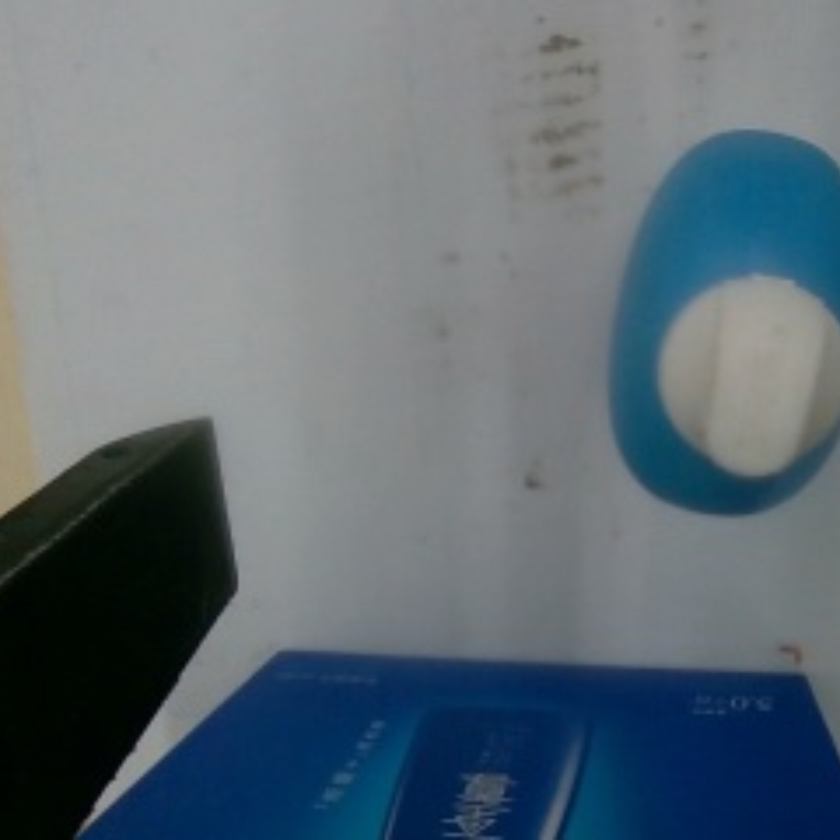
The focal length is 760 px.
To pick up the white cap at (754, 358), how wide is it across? approximately 3.2 cm
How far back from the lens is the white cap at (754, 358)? approximately 12.5 cm
